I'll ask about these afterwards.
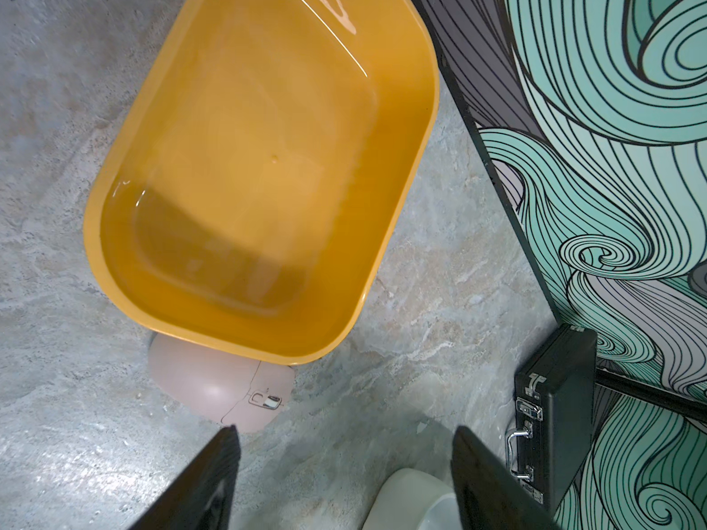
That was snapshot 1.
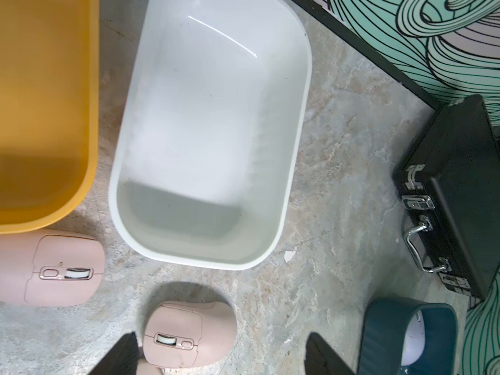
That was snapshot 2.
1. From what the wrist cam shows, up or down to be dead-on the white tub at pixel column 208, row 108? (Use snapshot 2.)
Up in the wrist-cam view.
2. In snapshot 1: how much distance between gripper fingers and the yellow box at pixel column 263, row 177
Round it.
About 7 in from the yellow box at pixel column 263, row 177.
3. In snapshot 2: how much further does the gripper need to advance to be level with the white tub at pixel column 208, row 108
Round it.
That'd be 9 in.
